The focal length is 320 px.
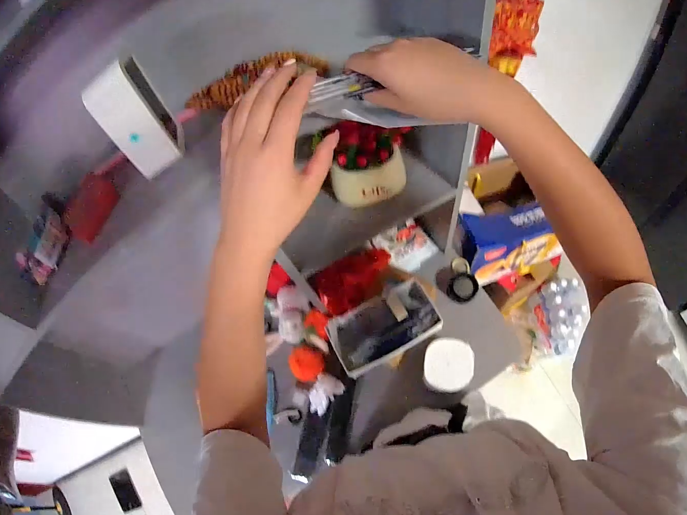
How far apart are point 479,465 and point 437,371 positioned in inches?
11.44

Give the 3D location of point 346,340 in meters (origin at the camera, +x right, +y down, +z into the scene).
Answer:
(0.003, 0.139, 0.521)

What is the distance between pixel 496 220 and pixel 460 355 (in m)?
0.42

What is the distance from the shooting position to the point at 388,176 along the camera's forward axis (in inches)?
18.64

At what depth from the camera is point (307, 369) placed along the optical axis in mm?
621

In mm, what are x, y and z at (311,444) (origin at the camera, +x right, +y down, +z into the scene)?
(-78, 379, 560)

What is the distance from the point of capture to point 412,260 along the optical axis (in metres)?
0.69

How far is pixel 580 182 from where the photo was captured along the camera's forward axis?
173mm

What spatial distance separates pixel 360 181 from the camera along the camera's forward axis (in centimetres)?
46.6

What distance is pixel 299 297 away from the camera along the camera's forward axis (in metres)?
0.66

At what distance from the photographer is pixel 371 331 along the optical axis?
1.693 feet

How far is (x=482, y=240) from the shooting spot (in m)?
0.73

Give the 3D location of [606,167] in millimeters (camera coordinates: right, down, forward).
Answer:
(1422, -537, 1236)

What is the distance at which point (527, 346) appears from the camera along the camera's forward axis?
116.7cm
